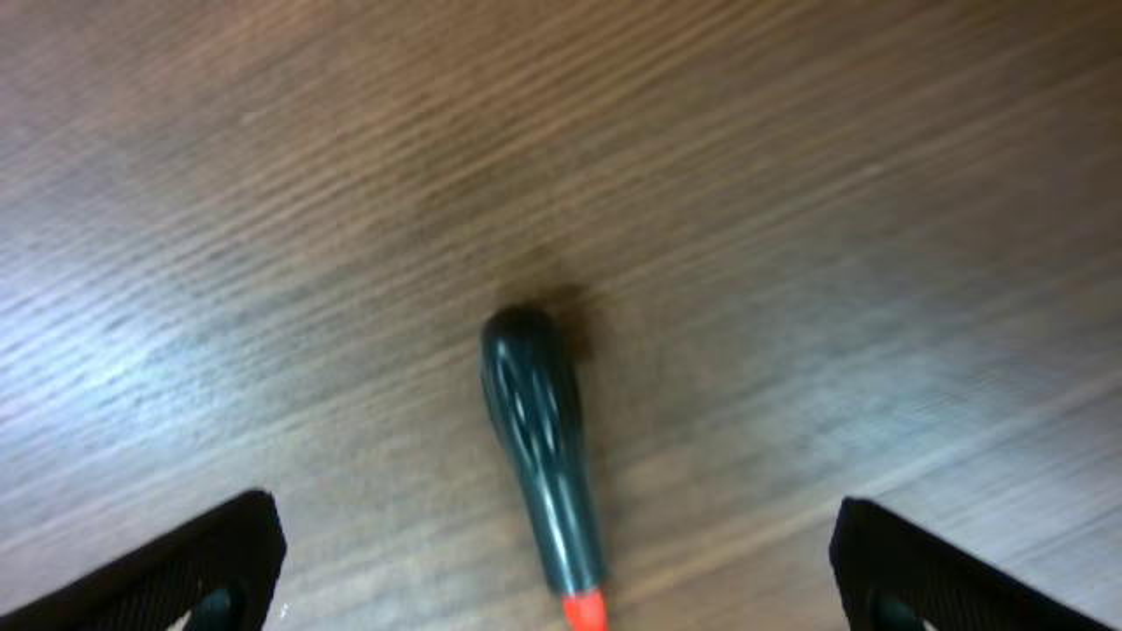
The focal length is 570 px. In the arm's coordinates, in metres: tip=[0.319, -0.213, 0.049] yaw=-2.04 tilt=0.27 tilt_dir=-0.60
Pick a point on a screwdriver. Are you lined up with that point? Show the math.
Screwdriver: at (532, 393)
Going straight down, the gripper lands at: (549, 428)
Error right in the picture ~ -0.005 m
Error up in the picture ~ 0.009 m
Picture right, in the arm's axes = (cos(yaw), sin(yaw)) = (cos(-2.04), sin(-2.04)) = (-0.452, -0.892)
Picture up, in the arm's axes = (-sin(yaw), cos(yaw)) = (0.892, -0.452)
Move = error right * picture right + error up * picture up = -0.005 * (-0.452, -0.892) + 0.009 * (0.892, -0.452) = (0.010, 0.000) m
New position = tip + move = (0.319, -0.213) + (0.010, 0.000) = (0.329, -0.213) m
Distance to move = sqrt(0.010**2 + 0.000**2) = 0.010 m
Lined up (within 0.02 m)? 0.010 < 0.02, so yes
